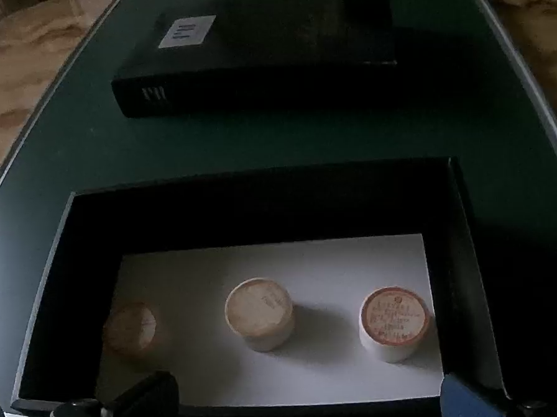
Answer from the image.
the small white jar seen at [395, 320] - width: 3.9 centimeters
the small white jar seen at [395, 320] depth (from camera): 25.4 centimeters
